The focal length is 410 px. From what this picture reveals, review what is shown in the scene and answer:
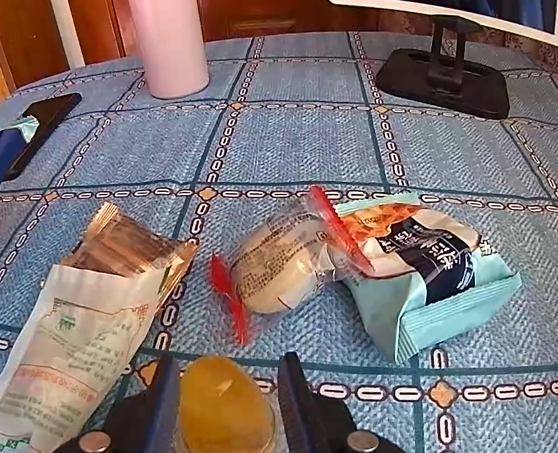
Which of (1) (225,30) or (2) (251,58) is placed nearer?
(2) (251,58)

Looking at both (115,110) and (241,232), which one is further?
(115,110)

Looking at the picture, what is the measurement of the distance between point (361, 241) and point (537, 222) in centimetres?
13.6

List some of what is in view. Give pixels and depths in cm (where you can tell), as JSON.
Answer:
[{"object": "small yellow jelly cup", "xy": [224, 412]}, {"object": "bun", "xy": [285, 260], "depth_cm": 17.5}, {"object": "teal snack bag", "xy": [422, 275], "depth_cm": 15.3}, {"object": "brown-wrapped biscuit pack", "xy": [126, 248], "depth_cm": 19.7}, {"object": "blue checked tablecloth", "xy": [495, 142], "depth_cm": 29.8}, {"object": "white pouch", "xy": [74, 346], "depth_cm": 15.4}]

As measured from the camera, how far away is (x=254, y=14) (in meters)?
0.893

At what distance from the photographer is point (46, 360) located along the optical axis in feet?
0.469

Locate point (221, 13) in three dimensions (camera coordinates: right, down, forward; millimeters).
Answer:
(-127, -530, 898)

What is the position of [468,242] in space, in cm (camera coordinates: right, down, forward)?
(8.1, 0.6, 15.9)

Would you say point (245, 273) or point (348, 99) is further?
point (348, 99)

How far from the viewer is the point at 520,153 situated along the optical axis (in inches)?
11.27

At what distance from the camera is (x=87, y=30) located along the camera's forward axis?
0.929 meters

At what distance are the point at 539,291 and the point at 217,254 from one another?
0.586ft

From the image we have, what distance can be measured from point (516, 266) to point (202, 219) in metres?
0.186

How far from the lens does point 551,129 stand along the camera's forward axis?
320 millimetres

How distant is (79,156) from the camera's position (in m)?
0.314

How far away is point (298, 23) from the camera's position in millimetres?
899

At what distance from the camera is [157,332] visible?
0.182m

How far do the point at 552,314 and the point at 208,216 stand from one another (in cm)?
20.5
